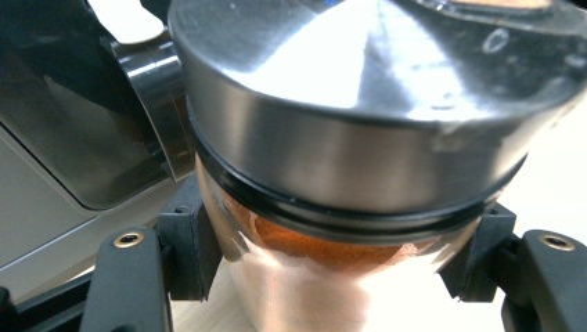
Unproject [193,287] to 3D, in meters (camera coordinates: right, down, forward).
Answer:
(-0.025, 0.030, 0.074)

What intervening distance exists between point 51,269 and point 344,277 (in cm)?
18.8

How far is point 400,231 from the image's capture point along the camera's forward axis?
0.175 feet

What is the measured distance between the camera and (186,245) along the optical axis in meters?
0.072

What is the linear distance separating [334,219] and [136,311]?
0.037 meters

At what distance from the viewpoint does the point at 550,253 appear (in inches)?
2.42

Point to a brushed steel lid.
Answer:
(360,112)

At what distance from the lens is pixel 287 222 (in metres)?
0.055

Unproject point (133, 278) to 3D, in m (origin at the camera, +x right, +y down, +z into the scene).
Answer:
(-0.030, 0.021, 0.056)

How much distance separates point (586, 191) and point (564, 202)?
0.072 feet

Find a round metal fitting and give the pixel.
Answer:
[157,97]

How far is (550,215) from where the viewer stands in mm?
194

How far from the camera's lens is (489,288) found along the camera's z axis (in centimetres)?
7.6

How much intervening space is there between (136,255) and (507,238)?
85 millimetres

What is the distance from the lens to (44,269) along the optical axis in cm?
16.9

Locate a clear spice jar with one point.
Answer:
(326,277)

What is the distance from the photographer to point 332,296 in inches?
2.67
